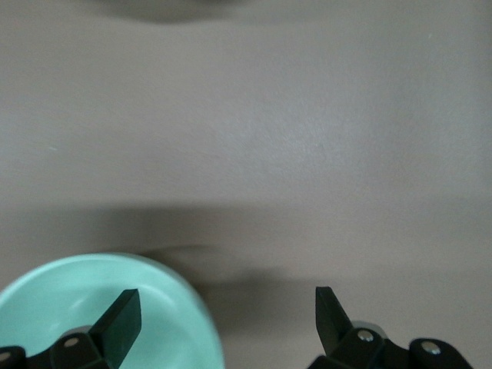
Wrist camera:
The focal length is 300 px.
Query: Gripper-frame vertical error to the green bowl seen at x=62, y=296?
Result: 1.1 cm down
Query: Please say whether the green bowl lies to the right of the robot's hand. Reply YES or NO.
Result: NO
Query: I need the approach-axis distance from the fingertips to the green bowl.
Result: 1.9 cm
